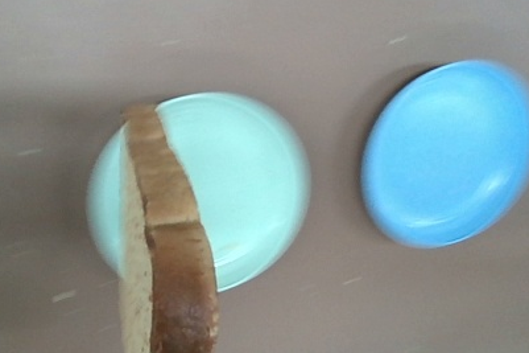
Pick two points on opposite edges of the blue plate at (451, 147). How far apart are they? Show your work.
Real size ~ 19.2 cm
Edges: (450, 64), (450, 243)
Size in pixels = 243 - 64 = 179 px
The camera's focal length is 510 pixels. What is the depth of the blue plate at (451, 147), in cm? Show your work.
Distance = focal length * real size / size in pixels = 510 * 19.2 / 179 = 54.7 cm
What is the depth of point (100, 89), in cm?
45.3
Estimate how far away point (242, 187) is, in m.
0.503
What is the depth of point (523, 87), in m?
0.538
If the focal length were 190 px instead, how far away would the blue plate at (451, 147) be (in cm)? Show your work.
Distance = focal length * real size / size in pixels = 190 * 19.2 / 179 = 20.4 cm
